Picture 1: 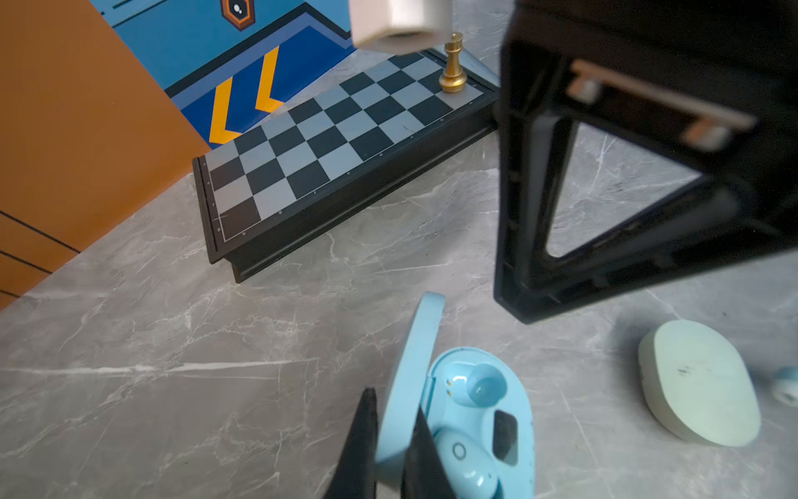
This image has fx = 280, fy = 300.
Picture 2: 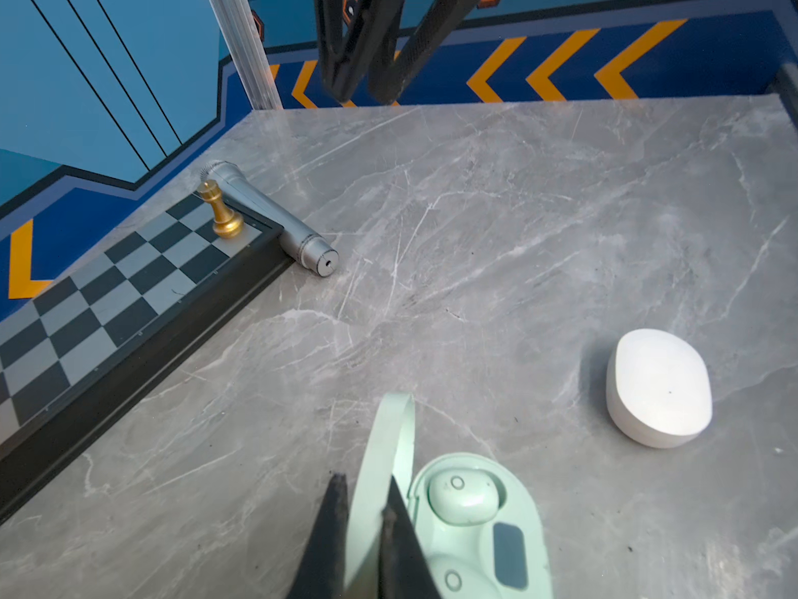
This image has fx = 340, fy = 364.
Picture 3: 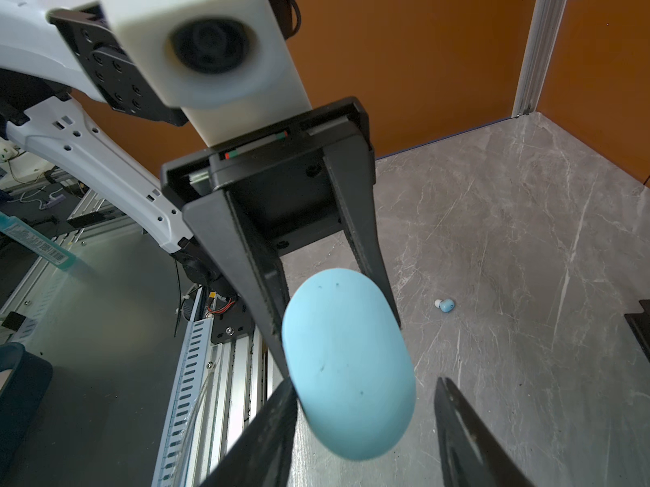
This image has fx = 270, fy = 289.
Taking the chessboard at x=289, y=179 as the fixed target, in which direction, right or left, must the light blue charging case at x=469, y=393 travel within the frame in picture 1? Left
